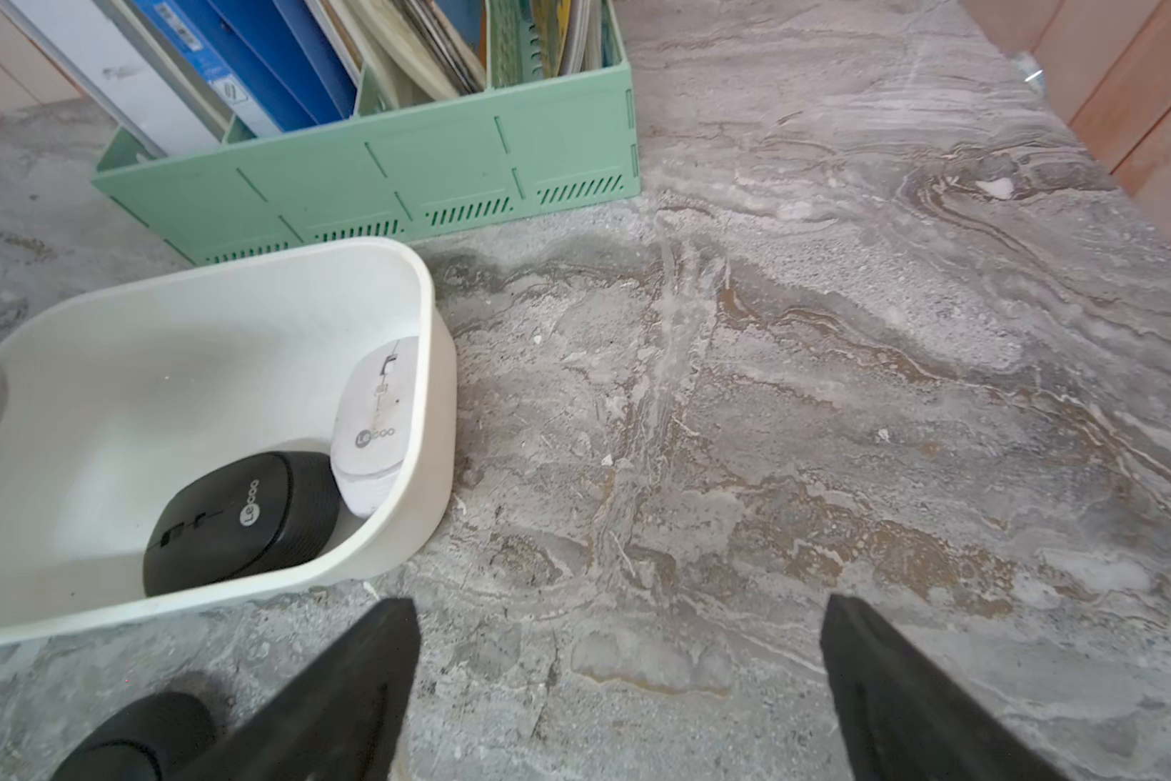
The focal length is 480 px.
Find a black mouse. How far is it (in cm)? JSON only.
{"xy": [248, 519], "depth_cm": 23.0}
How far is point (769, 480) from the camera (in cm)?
24.5
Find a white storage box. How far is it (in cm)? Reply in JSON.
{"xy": [177, 374], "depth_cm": 31.8}
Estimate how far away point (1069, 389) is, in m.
0.25
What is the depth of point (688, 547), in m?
0.23
